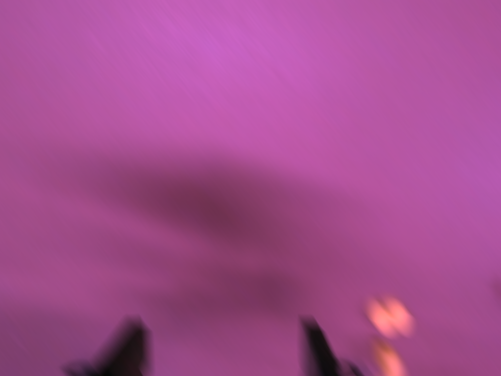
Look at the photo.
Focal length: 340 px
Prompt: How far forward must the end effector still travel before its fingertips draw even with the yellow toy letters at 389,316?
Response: Approx. 0.074 metres

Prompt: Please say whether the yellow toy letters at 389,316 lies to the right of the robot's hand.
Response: Yes

